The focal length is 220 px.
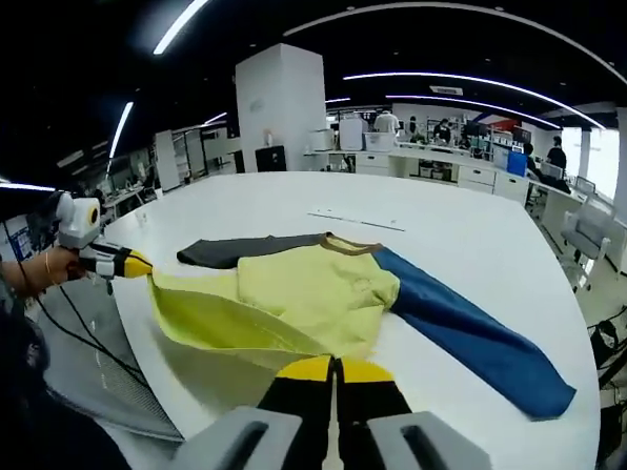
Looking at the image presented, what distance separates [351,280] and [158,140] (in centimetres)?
634.1

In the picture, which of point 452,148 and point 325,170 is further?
point 452,148

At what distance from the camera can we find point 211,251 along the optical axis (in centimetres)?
49.6

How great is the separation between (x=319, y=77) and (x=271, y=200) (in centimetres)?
306.8

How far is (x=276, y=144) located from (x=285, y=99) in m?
0.629

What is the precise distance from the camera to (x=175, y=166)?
499.0 cm

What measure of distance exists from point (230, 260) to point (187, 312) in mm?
251

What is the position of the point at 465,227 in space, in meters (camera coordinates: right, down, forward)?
(0.405, -0.028, 0.497)

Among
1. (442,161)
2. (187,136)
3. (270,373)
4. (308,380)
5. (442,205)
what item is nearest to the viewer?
(308,380)

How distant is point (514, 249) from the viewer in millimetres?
373

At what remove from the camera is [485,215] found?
56.4cm

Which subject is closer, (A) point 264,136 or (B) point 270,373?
(B) point 270,373

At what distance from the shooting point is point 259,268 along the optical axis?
1.334ft

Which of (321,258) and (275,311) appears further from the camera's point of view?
(321,258)

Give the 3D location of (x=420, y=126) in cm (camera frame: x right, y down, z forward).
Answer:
(292.6, -314.6, 523.7)

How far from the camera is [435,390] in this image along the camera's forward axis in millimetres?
165

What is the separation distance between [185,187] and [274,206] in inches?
50.48

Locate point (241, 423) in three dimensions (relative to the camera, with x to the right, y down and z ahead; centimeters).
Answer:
(-2.4, 5.7, 4.7)

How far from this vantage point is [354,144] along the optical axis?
7.809 ft

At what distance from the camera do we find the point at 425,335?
0.235 metres

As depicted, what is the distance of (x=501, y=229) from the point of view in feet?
1.539

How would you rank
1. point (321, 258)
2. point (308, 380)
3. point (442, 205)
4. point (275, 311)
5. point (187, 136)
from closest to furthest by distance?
point (308, 380)
point (275, 311)
point (321, 258)
point (442, 205)
point (187, 136)

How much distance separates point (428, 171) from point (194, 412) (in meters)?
4.857
